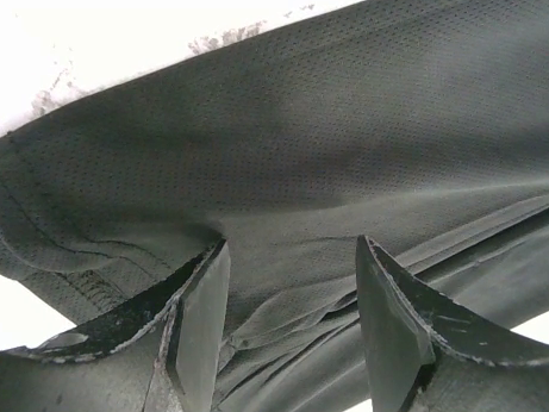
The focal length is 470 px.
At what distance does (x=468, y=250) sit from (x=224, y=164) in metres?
0.131

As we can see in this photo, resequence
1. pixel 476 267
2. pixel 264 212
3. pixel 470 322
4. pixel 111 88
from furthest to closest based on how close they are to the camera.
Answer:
pixel 476 267 > pixel 264 212 > pixel 111 88 > pixel 470 322

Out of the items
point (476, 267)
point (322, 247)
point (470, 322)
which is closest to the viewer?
point (470, 322)

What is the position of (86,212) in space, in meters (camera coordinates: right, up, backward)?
(-0.046, -0.002, -0.117)

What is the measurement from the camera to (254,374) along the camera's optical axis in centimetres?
21.4

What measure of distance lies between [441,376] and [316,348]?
0.520ft

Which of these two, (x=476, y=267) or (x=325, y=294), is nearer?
(x=325, y=294)

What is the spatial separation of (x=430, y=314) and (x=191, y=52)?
0.264ft

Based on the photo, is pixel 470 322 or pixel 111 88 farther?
pixel 111 88

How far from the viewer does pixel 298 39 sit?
115mm

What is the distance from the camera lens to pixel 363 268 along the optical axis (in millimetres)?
134

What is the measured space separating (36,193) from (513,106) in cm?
14.6

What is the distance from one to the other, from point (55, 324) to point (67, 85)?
8.9cm

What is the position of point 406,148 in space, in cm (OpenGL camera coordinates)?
(4.2, 1.8, -14.5)

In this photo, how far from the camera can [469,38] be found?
0.420 ft

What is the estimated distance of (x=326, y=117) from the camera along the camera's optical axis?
5.11 inches

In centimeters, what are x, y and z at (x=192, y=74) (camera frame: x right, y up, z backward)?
(-2.0, 3.2, -11.3)

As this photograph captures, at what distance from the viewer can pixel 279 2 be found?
11.2cm

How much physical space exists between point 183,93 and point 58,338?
0.206 ft

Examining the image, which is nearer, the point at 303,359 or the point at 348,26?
the point at 348,26

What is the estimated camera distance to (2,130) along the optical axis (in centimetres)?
11.1

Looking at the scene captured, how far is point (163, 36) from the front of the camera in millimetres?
108

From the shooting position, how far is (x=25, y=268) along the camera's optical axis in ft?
0.414
